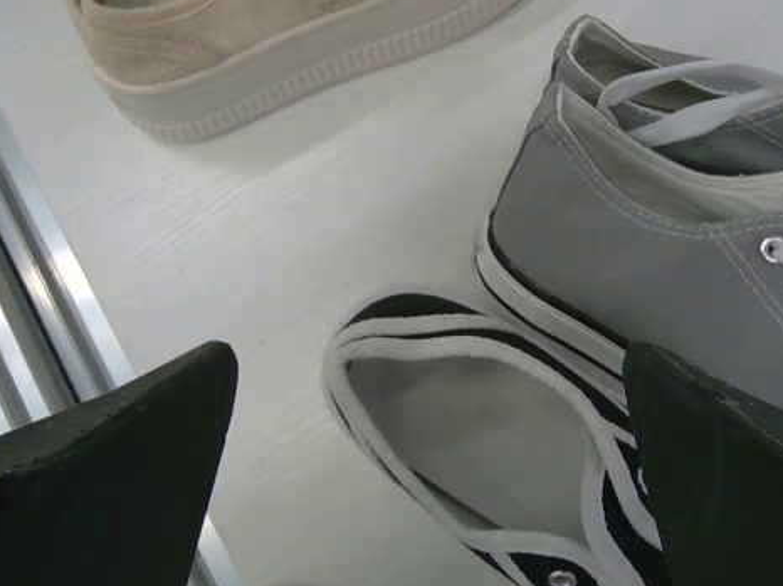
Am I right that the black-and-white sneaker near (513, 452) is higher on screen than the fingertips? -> No.
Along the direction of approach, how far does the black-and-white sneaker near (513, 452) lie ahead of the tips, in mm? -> 39 mm or so.
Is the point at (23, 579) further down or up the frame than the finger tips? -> In the frame, the point at (23, 579) appears further down.
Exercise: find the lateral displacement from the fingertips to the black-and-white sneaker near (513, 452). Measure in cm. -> 3 cm right, roughly.
